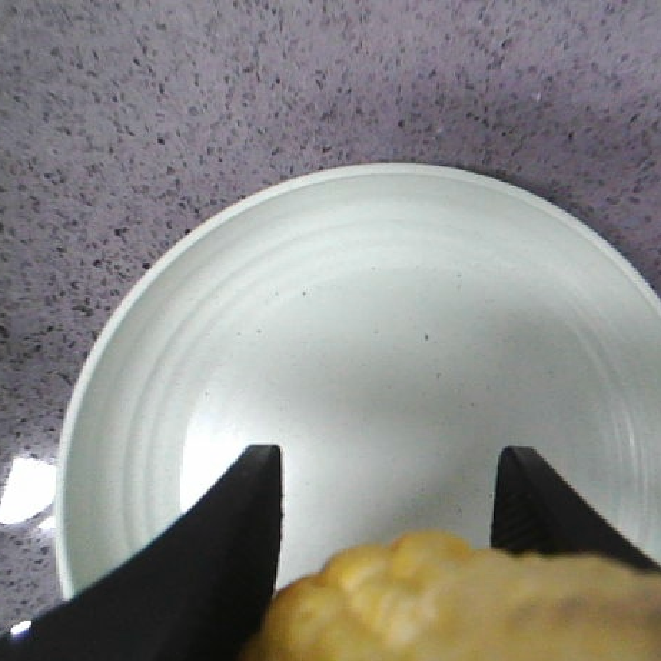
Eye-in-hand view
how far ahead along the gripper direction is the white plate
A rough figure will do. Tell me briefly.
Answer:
13 centimeters or so.
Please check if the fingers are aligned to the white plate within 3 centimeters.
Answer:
yes
